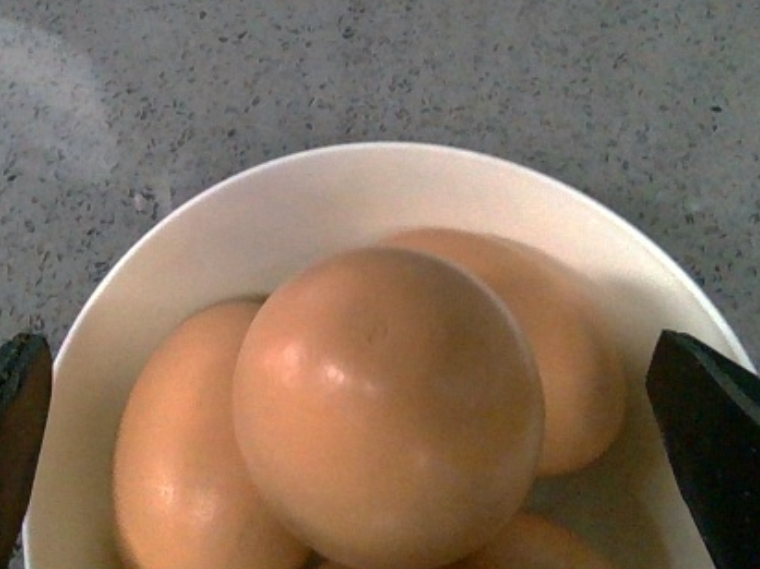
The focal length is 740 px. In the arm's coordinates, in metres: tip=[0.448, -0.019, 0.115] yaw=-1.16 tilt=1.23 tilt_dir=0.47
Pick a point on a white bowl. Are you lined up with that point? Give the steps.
White bowl: pixel (302, 207)
Where the gripper would land if lowered straight down: (335, 355)
Error right in the picture ~ -0.007 m
Error up in the picture ~ 0.047 m
Picture right, in the arm's axes = (cos(yaw), sin(yaw)) = (cos(-1.16), sin(-1.16)) = (0.399, -0.917)
Picture up, in the arm's axes = (-sin(yaw), cos(yaw)) = (0.917, 0.399)
Move = error right * picture right + error up * picture up = -0.007 * (0.399, -0.917) + 0.047 * (0.917, 0.399) = (0.040, 0.025) m
New position = tip + move = (0.448, -0.019) + (0.040, 0.025) = (0.488, 0.006) m
Distance to move = sqrt(0.040**2 + 0.025**2) = 0.047 m
Lined up (within 0.02 m)? 0.047 >= 0.02, so no
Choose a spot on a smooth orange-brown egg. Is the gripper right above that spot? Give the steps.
Smooth orange-brown egg: pixel (553, 302)
Where the gripper would land if lowered straight down: (335, 355)
Error right in the picture ~ 0.037 m
Error up in the picture ~ 0.021 m
Picture right, in the arm's axes = (cos(yaw), sin(yaw)) = (cos(-1.16), sin(-1.16)) = (0.399, -0.917)
Picture up, in the arm's axes = (-sin(yaw), cos(yaw)) = (0.917, 0.399)
Move = error right * picture right + error up * picture up = 0.037 * (0.399, -0.917) + 0.021 * (0.917, 0.399) = (0.034, -0.026) m
New position = tip + move = (0.448, -0.019) + (0.034, -0.026) = (0.482, -0.045) m
Distance to move = sqrt(0.034**2 + (-0.026)**2) = 0.043 m
Lined up (within 0.02 m)? 0.043 >= 0.02, so no
